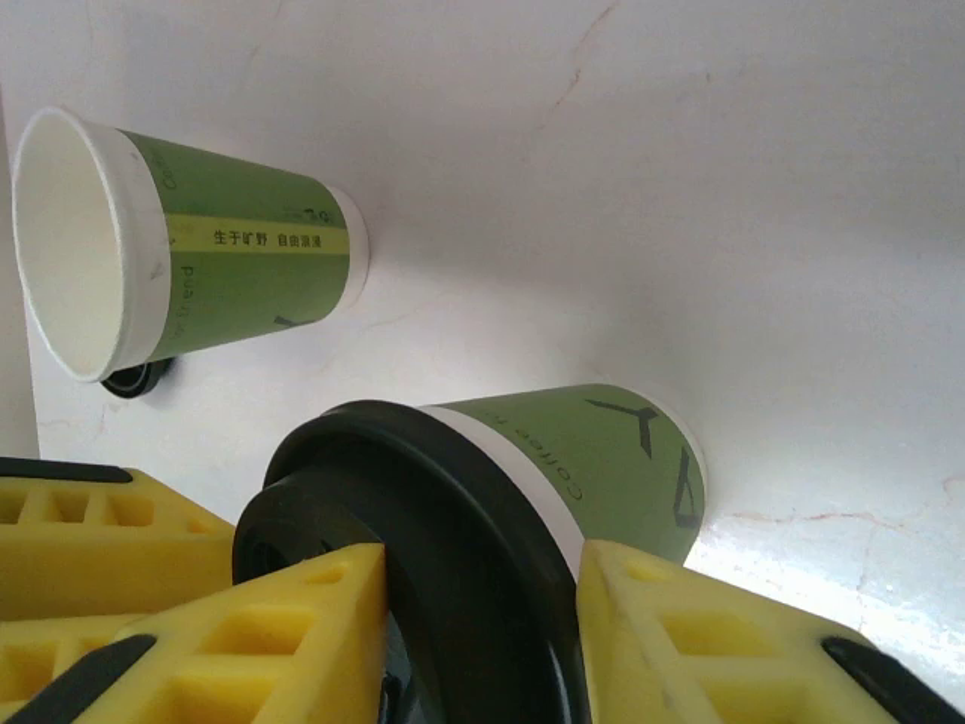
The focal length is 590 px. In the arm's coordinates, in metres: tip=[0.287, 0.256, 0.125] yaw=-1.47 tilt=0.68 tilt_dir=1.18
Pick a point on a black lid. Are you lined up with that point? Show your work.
Black lid: pixel (373, 471)
Going straight down, the gripper lands at: (488, 573)
Gap right in the image: about -0.023 m
Gap up in the image: about 0.013 m
Image right, in the arm's axes = (cos(yaw), sin(yaw)) = (cos(-1.47), sin(-1.47)) = (0.101, -0.995)
Image up, in the arm's axes = (-sin(yaw), cos(yaw)) = (0.995, 0.101)
Move = gap right * image right + gap up * image up = -0.023 * (0.101, -0.995) + 0.013 * (0.995, 0.101) = (0.011, 0.024) m
Goal = tip + move = (0.287, 0.256) + (0.011, 0.024) = (0.298, 0.280) m
Distance to move = sqrt(0.011^2 + 0.024^2) = 0.026 m
Lined up (within 0.02 m)? 0.026 >= 0.02, so no
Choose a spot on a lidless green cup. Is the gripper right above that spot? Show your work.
Lidless green cup: pixel (162, 249)
Going straight down, the gripper lands at: (488, 573)
Gap right in the image: about -0.136 m
Gap up in the image: about 0.053 m
Image right, in the arm's axes = (cos(yaw), sin(yaw)) = (cos(-1.47), sin(-1.47)) = (0.101, -0.995)
Image up, in the arm's axes = (-sin(yaw), cos(yaw)) = (0.995, 0.101)
Move = gap right * image right + gap up * image up = -0.136 * (0.101, -0.995) + 0.053 * (0.995, 0.101) = (0.039, 0.141) m
Goal = tip + move = (0.287, 0.256) + (0.039, 0.141) = (0.326, 0.397) m
Distance to move = sqrt(0.039^2 + 0.141^2) = 0.146 m
Lined up (within 0.02 m)? 0.146 >= 0.02, so no
